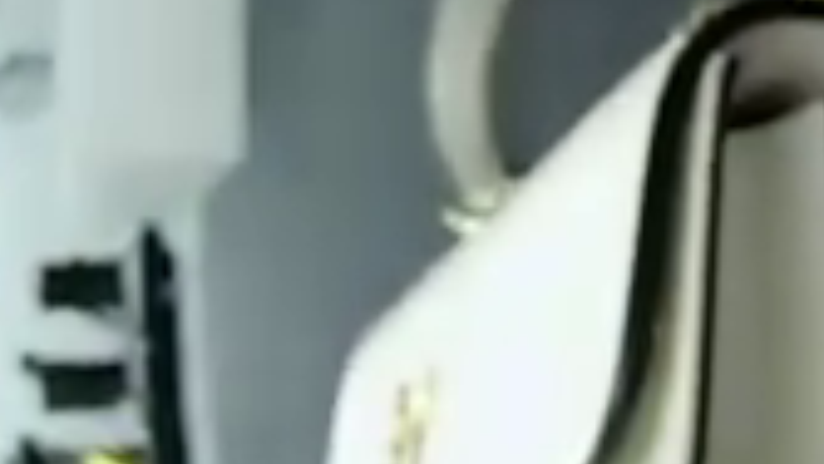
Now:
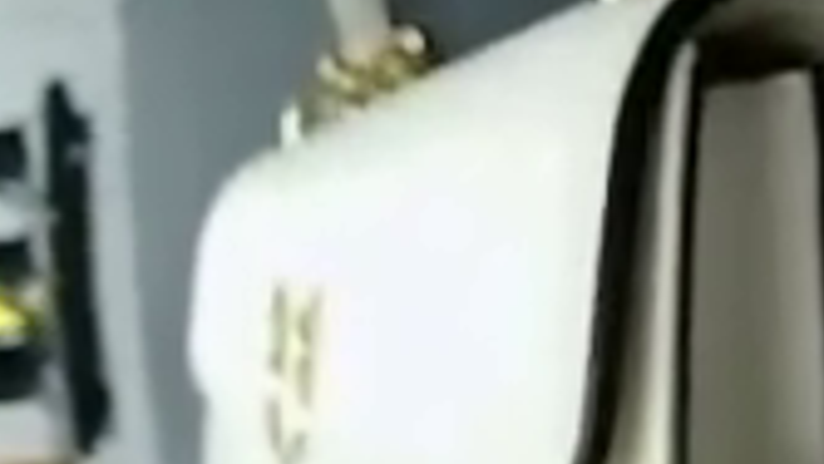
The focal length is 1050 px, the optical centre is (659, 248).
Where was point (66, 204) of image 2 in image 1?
[159, 335]
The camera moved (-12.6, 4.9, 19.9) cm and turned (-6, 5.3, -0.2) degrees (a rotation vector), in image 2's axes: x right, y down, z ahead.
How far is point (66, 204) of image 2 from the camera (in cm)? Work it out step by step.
In image 1: (159, 335)
Lens distortion: too large to triangulate
Depth ≈ 166.6 cm
